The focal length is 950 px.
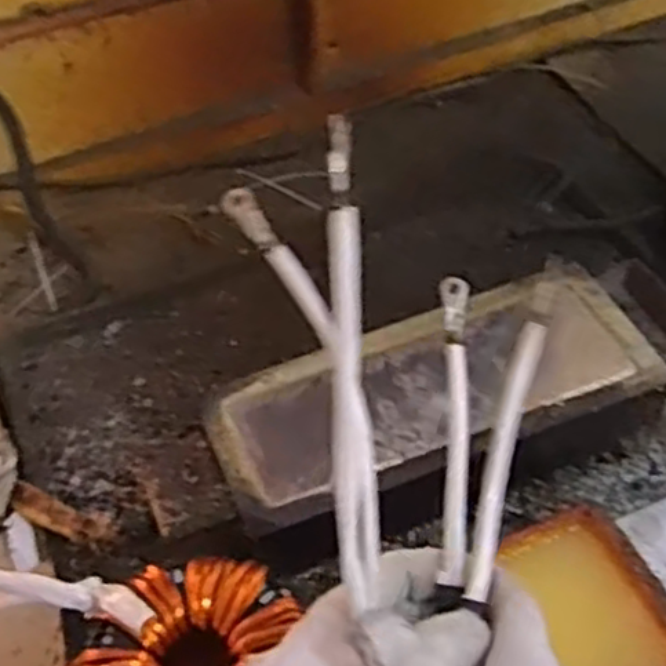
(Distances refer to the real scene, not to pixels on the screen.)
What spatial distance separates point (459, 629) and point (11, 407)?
1.830ft

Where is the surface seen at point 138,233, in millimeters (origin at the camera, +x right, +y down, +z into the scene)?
(-210, -106, 1015)

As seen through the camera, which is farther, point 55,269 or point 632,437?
point 55,269

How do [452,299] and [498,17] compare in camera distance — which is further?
[498,17]

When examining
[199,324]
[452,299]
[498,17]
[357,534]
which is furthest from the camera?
[498,17]

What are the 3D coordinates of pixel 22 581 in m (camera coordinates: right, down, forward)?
(-0.191, 0.153, 0.567)

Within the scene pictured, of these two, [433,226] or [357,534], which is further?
[433,226]

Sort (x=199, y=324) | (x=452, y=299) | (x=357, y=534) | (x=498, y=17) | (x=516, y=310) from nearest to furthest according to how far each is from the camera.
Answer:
(x=357, y=534) < (x=452, y=299) < (x=516, y=310) < (x=199, y=324) < (x=498, y=17)

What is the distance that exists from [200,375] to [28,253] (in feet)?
0.926

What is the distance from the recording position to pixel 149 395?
0.858 metres

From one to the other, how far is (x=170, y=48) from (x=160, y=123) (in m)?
0.099

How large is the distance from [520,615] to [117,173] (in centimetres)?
79.9

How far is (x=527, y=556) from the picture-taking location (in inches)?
25.81

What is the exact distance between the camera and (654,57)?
1.204 meters

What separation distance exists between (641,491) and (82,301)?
1.833ft

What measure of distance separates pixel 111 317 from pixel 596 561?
0.518 m

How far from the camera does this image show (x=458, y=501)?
457mm

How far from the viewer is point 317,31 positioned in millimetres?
1081

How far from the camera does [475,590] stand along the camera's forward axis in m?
0.438

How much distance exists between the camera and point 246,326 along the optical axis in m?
0.909

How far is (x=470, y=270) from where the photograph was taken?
921mm

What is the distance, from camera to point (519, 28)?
3.867ft

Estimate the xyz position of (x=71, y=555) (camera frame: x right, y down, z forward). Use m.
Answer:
(-0.210, 0.178, 0.742)
